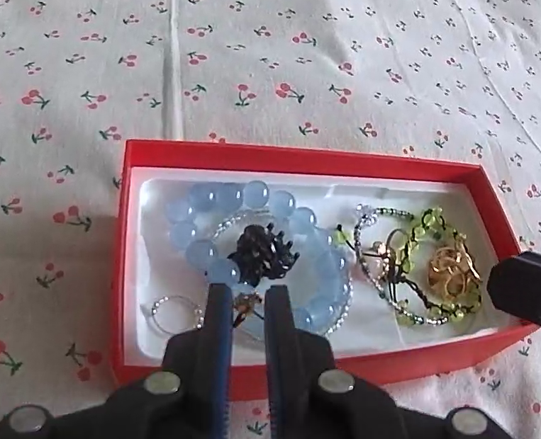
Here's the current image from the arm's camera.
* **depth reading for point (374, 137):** 26.8 centimetres
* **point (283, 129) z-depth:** 25.5 centimetres
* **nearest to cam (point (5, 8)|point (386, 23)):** Point (5, 8)
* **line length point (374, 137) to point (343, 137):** 2.2 centimetres
